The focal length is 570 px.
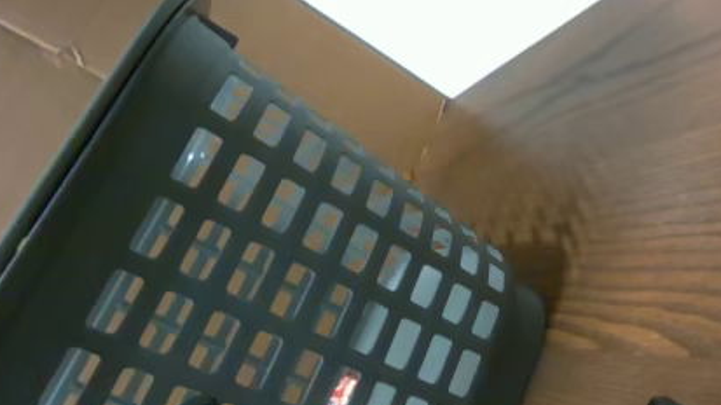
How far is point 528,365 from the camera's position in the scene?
340 millimetres

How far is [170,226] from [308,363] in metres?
0.09

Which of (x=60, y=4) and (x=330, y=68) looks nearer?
(x=60, y=4)

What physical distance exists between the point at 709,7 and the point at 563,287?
215 mm

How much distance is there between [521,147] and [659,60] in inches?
6.26

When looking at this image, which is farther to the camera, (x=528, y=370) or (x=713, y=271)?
(x=528, y=370)

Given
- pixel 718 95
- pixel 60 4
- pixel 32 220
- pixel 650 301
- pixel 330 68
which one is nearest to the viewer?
pixel 32 220

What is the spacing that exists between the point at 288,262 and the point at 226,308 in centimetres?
3.6

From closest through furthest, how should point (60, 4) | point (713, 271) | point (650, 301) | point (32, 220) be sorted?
point (32, 220), point (713, 271), point (650, 301), point (60, 4)

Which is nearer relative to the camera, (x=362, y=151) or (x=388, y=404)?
(x=388, y=404)

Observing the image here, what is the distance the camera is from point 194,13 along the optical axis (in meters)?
0.28

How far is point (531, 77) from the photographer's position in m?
0.58

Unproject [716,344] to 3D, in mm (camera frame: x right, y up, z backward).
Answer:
(161, -64, -236)

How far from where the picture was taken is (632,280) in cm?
30.4

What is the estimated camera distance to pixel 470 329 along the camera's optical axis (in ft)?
1.05

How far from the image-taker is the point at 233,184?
27.6 cm

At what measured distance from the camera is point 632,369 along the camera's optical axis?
27.2 centimetres

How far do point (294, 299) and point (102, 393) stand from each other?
0.09 metres

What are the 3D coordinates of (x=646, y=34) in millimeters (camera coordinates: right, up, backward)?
(220, 130, -418)

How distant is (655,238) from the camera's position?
0.996ft

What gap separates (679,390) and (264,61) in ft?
2.00

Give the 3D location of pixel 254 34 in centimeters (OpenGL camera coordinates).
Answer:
(-12.9, 20.7, -72.8)

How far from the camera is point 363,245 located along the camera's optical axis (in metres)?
0.30
